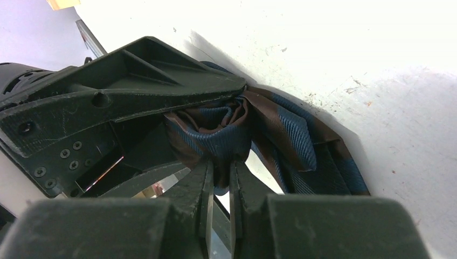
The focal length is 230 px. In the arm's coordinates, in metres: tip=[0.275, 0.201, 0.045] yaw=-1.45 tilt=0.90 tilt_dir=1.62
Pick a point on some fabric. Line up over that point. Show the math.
Fabric: pixel (256, 121)
Where the gripper would land: (247, 141)
Gap right in the picture ≈ 0.006 m
Gap up in the picture ≈ 0.024 m
Picture right, in the arm's axes = (cos(yaw), sin(yaw)) = (cos(-1.45), sin(-1.45)) = (0.121, -0.993)
Picture up, in the arm's axes = (-sin(yaw), cos(yaw)) = (0.993, 0.121)
Move = gap right * picture right + gap up * picture up = 0.006 * (0.121, -0.993) + 0.024 * (0.993, 0.121) = (0.025, -0.003) m
New position = tip + move = (0.275, 0.201) + (0.025, -0.003) = (0.300, 0.198) m
Length of the move = sqrt(0.025^2 + (-0.003)^2) = 0.025 m
Lined up already (within 0.02 m)? 0.025 >= 0.02, so no
